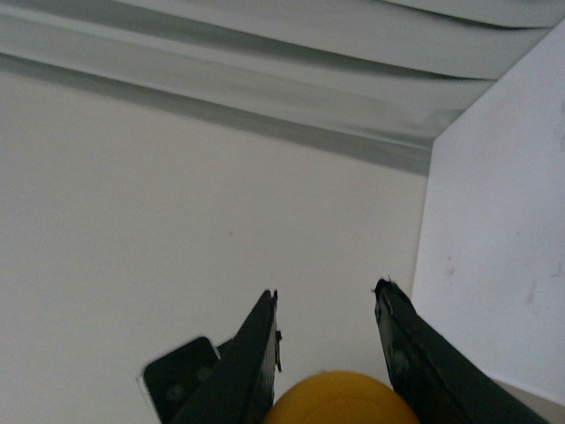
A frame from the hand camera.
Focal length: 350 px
distance from camera to the point at column 458, row 51 ... 53.6 cm
the point at column 402, row 167 depth (from camera) ... 83.4 cm
camera-to-point at column 154, row 374 distance ... 19.0 cm
